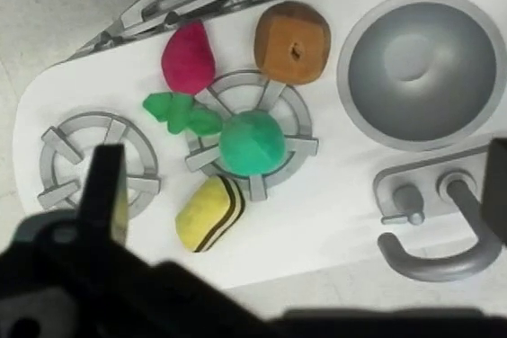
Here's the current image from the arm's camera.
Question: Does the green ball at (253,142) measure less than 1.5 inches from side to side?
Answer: no

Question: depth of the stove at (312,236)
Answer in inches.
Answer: 28.1 inches from the camera.

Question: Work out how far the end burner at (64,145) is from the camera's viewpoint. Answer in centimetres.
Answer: About 72.4 centimetres from the camera.

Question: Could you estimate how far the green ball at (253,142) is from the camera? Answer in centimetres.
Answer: Roughly 63.6 centimetres from the viewpoint.

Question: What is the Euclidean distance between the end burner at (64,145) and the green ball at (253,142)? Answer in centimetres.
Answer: Somewhere around 21.8 centimetres.

